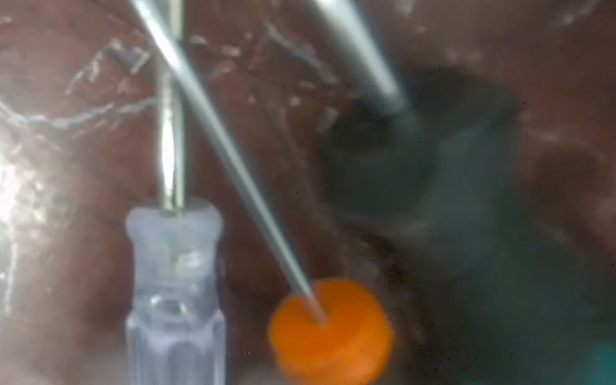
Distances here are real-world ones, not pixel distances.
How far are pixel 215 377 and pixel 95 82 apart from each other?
0.06 metres

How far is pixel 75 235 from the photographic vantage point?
88mm

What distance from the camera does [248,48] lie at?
0.272 ft

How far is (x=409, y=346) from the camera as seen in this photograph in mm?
95

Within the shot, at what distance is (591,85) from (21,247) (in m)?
0.10

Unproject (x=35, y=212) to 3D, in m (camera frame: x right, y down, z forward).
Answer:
(-0.049, 0.004, 0.084)

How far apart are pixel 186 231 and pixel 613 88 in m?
0.07

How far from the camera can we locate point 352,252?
10.1cm

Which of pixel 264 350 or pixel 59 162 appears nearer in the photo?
pixel 59 162

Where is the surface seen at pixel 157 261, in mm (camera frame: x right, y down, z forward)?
(-26, 11, 88)

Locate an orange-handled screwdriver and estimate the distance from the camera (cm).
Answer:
(332,345), 8.7 cm

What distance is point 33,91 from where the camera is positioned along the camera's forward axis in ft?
0.25

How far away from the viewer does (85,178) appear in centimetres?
8.4

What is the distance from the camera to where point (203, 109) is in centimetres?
8.4

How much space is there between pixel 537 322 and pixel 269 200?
0.131ft

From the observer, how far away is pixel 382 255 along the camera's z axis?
0.10 meters

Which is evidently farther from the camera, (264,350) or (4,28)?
(264,350)
